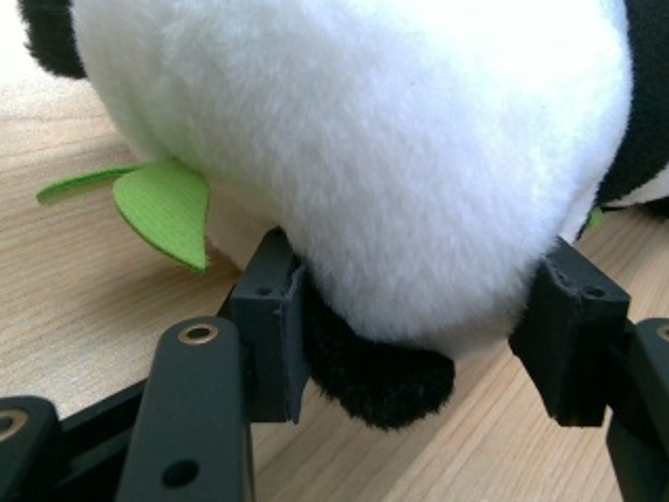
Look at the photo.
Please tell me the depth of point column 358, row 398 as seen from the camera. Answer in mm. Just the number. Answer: 80
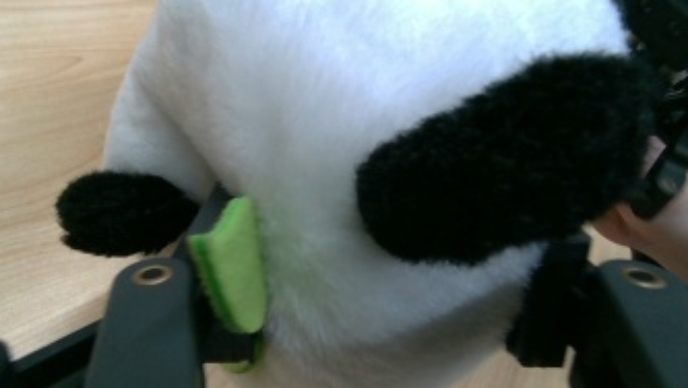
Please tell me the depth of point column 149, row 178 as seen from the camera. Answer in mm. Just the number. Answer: 106
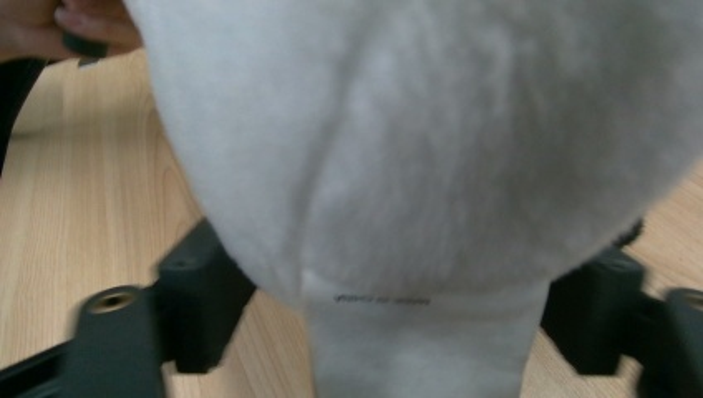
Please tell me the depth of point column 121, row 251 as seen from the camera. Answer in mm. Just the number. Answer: 224
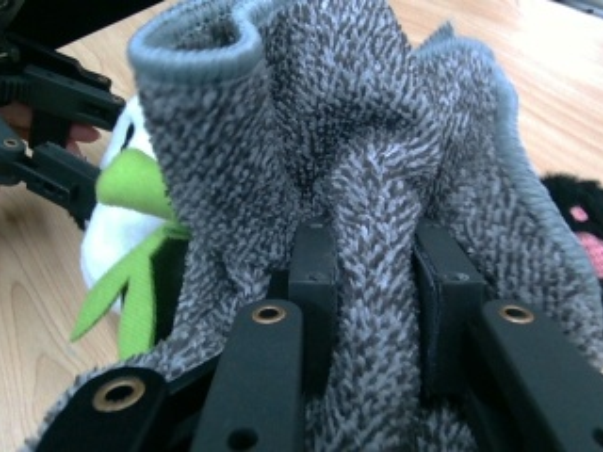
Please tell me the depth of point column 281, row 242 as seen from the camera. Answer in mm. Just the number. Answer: 93
